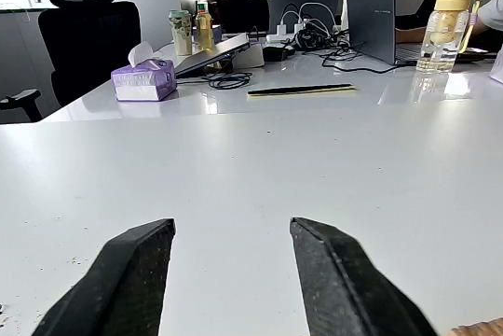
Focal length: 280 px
Longest side of the purple tissue box near (142, 79) — how long?
=> About 0.144 meters
